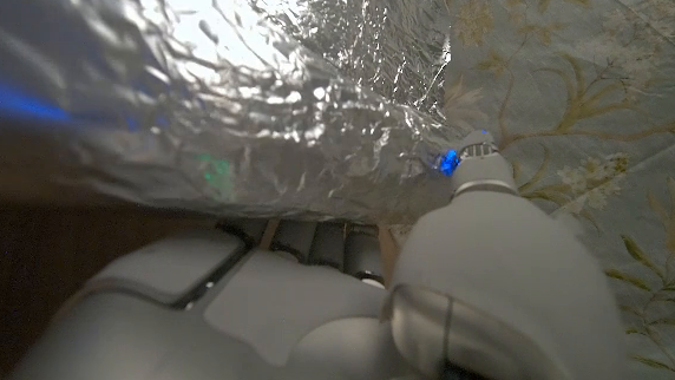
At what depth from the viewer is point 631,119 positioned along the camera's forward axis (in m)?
0.378

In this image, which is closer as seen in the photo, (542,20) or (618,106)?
(618,106)

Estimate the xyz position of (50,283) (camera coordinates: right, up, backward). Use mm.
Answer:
(-99, -30, -93)

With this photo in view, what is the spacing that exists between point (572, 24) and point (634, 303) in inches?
16.12

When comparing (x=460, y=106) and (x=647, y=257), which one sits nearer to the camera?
(x=647, y=257)

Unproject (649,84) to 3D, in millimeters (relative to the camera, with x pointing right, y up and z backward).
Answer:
(457, 142, -375)

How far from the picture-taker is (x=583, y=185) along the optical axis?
0.392 meters

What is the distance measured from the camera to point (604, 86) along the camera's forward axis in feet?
1.308

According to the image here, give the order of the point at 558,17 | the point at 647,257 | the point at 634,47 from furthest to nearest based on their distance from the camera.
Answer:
the point at 558,17 > the point at 634,47 > the point at 647,257

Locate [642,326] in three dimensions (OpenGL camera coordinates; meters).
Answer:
(0.418, -0.172, -0.334)

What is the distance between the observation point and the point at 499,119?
464 millimetres

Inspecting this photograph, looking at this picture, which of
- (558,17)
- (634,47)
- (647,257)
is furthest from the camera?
(558,17)

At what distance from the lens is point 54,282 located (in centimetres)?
9.5

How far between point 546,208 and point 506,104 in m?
0.179

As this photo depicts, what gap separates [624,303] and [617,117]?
0.830 ft

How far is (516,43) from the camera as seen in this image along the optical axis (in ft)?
1.536

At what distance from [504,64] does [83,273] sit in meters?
0.593

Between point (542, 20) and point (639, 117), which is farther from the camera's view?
point (542, 20)

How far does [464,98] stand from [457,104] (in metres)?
0.015

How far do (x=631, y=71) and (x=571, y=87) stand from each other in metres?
0.072

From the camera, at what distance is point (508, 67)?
468mm

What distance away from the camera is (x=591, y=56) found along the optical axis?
41.3cm

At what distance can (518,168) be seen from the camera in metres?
0.439
